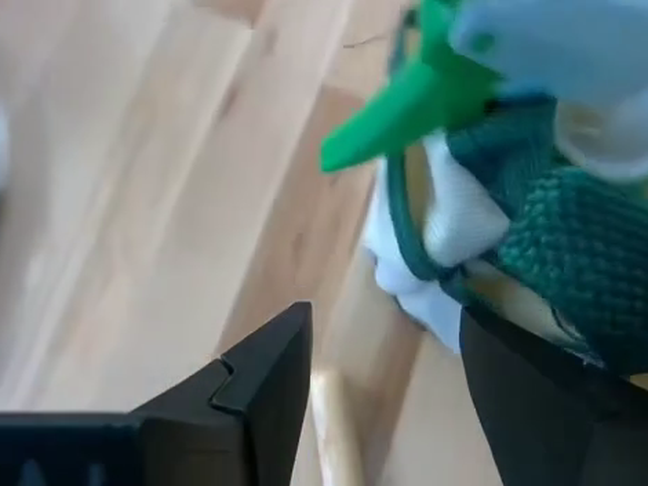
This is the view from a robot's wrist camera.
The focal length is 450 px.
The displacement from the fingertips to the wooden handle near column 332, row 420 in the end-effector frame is 0.6 in to the left, 3.2 in down and 2.5 in forward.
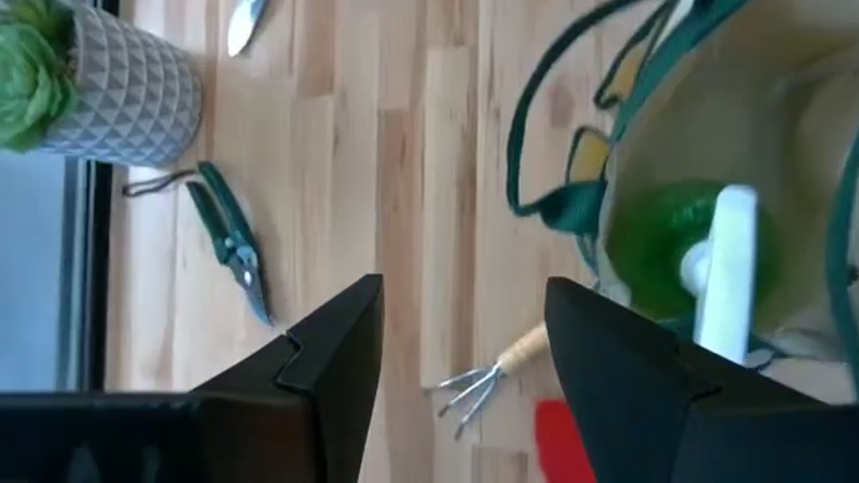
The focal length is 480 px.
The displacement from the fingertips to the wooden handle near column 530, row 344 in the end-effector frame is 2.8 in to the right, 6.1 in down and 8.3 in forward.
